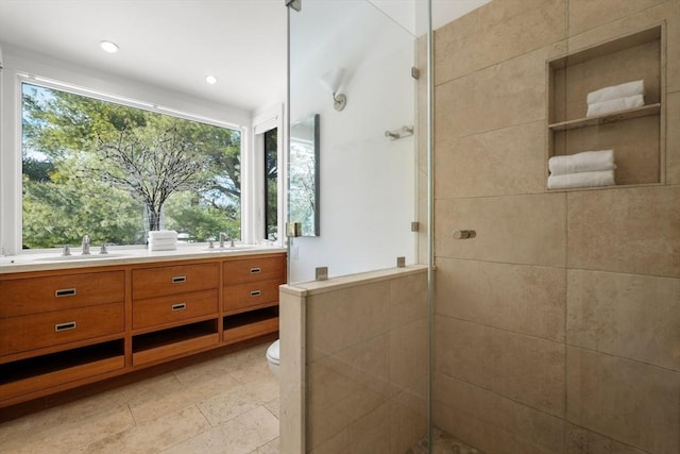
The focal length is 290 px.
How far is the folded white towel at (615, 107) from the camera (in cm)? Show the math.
Edges: (586, 111), (644, 100)
True span ≈ 21.2 cm
Span in pixels = sqrt((644 - 586)^2 + (111 - 100)^2) = 59 px
Depth = focal length * true span / span in pixels = 290 * 21.2 / 59 = 104.2 cm
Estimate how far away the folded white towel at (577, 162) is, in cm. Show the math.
Edges: (548, 165), (614, 159)
True span ≈ 25.3 cm
Span in pixels = sqrt((614 - 548)^2 + (165 - 159)^2) = 66 px
Depth = focal length * true span / span in pixels = 290 * 25.3 / 66 = 111.2 cm
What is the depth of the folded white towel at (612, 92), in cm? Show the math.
Edges: (586, 97), (644, 86)
True span ≈ 21.1 cm
Span in pixels = sqrt((644 - 586)^2 + (97 - 86)^2) = 59 px
Depth = focal length * true span / span in pixels = 290 * 21.1 / 59 = 103.7 cm
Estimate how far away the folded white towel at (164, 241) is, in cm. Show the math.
Edges: (148, 241), (176, 242)
True span ≈ 25.1 cm
Span in pixels = sqrt((176 - 148)^2 + (242 - 241)^2) = 28 px
Depth = focal length * true span / span in pixels = 290 * 25.1 / 28 = 260.0 cm
